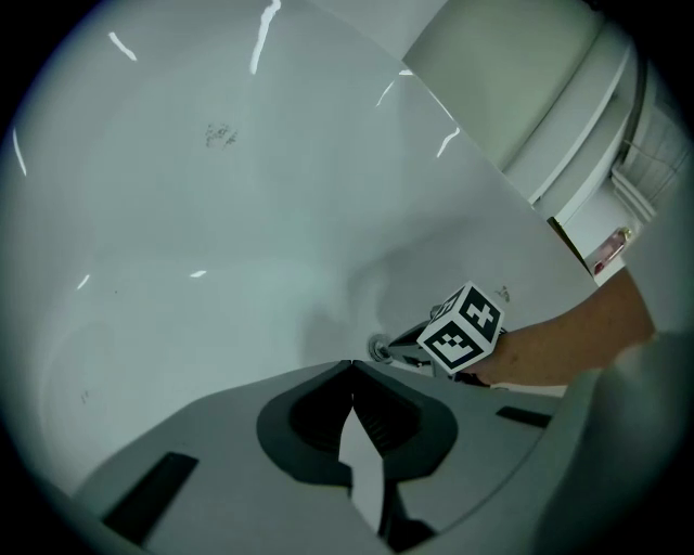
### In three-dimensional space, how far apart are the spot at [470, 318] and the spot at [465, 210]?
approximately 34.8 cm

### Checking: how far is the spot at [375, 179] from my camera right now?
approximately 32.6 cm

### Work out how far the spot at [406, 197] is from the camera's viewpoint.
approximately 35.2 cm

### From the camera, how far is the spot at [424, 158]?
approximately 31.7 cm

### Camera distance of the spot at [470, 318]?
approximately 15.6 cm

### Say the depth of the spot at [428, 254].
approximately 39.7 cm

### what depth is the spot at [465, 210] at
approximately 35.9 cm

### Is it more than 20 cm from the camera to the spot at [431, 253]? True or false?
true

